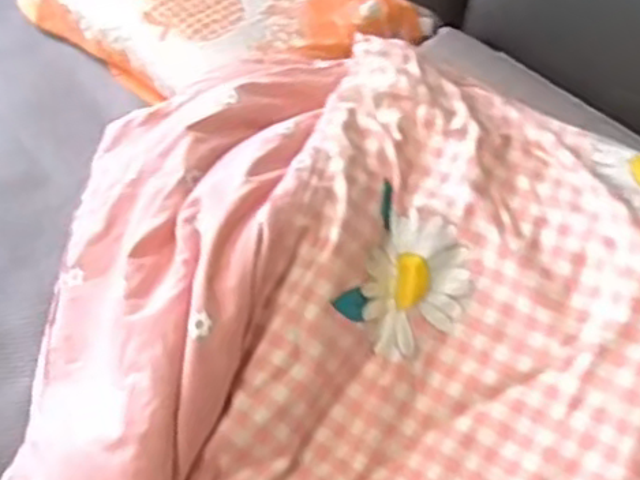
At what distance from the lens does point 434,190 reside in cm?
96.9

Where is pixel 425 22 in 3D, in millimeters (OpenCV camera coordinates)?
(164, -340, 1271)

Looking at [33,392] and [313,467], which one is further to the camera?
[33,392]

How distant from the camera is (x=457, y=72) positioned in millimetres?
1085

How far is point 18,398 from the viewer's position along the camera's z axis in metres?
1.019

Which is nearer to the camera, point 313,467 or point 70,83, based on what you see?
point 313,467

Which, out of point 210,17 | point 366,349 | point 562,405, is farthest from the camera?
point 210,17

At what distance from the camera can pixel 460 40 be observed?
1.176m

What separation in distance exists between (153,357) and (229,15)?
60.8cm

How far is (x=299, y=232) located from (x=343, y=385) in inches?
6.93

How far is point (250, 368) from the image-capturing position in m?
0.909

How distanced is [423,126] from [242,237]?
276 mm

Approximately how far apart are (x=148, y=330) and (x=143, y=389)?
68 mm

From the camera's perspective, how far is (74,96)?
1325 millimetres

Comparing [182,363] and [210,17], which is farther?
[210,17]

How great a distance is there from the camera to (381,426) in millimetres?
902

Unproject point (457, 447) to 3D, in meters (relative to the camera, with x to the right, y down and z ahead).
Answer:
(0.146, 0.220, 0.873)

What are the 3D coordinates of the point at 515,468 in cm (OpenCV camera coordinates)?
(20.0, 23.4, 84.1)

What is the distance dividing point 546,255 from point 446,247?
11.2cm

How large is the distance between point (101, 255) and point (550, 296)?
1.780 feet

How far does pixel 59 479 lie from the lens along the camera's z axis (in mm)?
833

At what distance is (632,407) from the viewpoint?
79.9 cm

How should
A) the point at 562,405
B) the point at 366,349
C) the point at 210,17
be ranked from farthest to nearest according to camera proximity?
the point at 210,17, the point at 366,349, the point at 562,405
